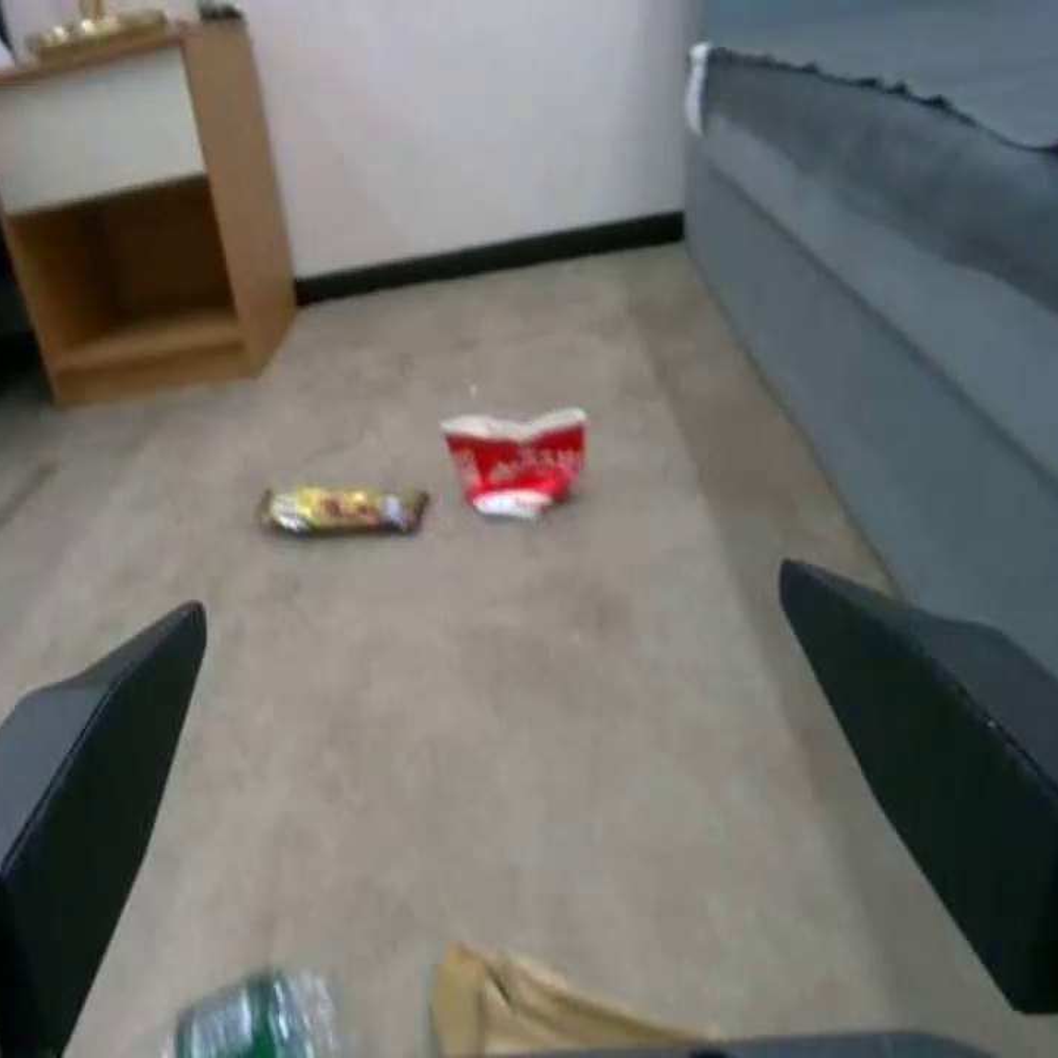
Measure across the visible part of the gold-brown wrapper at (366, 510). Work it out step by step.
Actual size ≈ 20.3 cm
Endpoints: (262, 510), (425, 510)
Apparent size = 425 - 262 = 163 px
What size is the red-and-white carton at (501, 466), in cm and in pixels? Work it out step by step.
Actual size ≈ 14.7 cm
Endpoints: (455, 469), (583, 462)
Apparent size = sqrt((583 - 455)^2 + (469 - 462)^2) = 128 px
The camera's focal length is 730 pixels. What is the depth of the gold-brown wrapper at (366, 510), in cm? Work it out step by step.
Distance from the camera = focal length * actual size / apparent size = 730 * 20.3 / 163 = 90.9 cm
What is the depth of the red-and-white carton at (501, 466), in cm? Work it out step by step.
Distance from the camera = focal length * actual size / apparent size = 730 * 14.7 / 128 = 83.8 cm
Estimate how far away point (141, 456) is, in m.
1.135
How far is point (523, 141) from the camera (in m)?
1.432
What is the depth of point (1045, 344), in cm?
37.7
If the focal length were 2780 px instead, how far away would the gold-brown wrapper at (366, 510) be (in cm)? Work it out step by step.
Distance from the camera = focal length * actual size / apparent size = 2780 * 20.3 / 163 = 346.2 cm
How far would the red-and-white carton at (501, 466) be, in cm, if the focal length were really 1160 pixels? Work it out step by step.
Distance from the camera = focal length * actual size / apparent size = 1160 * 14.7 / 128 = 133.2 cm
